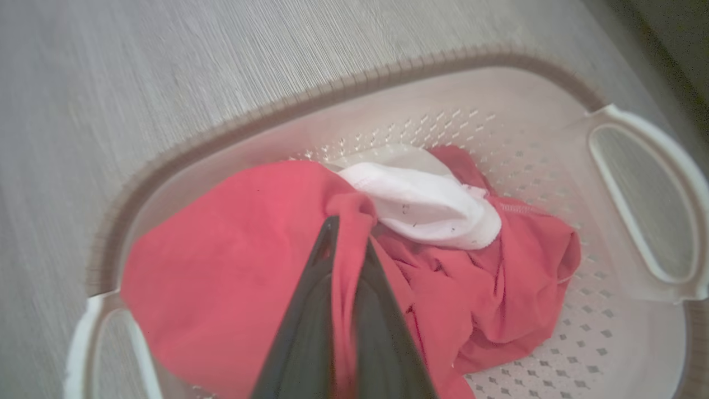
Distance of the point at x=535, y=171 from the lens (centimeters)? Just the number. 20.1
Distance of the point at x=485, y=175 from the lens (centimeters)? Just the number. 23.6
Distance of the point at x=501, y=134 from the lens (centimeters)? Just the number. 20.4
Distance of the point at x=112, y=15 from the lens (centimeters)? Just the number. 33.5
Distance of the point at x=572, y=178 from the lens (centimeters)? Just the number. 18.1
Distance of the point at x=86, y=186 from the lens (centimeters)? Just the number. 29.6
